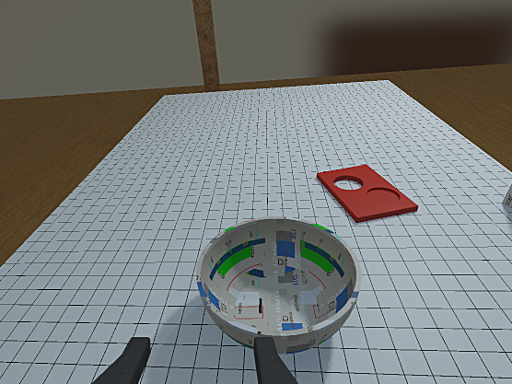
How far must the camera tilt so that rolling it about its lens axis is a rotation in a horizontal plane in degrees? 59°.
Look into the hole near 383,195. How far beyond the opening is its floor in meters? 0.003 metres.
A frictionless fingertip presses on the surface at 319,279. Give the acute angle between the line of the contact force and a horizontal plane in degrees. 38°.
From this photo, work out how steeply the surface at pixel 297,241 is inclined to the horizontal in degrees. 74°.
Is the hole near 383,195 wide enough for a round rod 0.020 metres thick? Yes.
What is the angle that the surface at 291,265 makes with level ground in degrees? 51°.
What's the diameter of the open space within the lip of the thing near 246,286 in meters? 0.127 metres.
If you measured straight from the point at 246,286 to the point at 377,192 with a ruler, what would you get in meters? 0.241 metres.
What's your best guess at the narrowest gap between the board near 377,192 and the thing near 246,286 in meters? 0.105 metres.
